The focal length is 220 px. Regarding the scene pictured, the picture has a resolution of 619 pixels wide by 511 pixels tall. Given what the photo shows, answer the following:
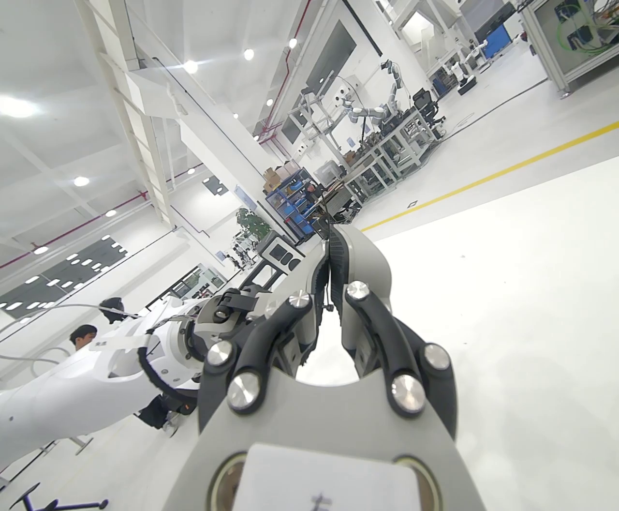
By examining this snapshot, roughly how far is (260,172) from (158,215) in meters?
4.237

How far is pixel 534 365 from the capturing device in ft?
0.715

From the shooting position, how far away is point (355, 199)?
4.340 metres

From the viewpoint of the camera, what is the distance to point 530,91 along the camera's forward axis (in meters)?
2.807

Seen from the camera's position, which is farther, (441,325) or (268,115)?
(268,115)

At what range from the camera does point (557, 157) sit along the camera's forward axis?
1.529 m

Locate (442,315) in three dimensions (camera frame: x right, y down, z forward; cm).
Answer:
(17.9, 11.9, 33.5)

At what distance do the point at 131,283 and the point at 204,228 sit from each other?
216.8cm

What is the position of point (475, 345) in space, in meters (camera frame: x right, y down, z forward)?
(0.184, 0.134, 0.270)

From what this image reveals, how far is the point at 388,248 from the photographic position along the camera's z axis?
63.2cm

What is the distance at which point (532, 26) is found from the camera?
1.978 m

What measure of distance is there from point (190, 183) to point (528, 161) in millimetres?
7312

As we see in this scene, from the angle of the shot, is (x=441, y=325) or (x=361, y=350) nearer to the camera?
(x=361, y=350)

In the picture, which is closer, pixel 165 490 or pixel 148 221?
pixel 165 490

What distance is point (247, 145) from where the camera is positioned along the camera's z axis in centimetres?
445.4

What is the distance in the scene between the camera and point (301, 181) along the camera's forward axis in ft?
14.663

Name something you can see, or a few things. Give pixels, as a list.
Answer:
- thin black zip tie (326, 216)

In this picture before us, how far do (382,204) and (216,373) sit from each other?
3707 mm
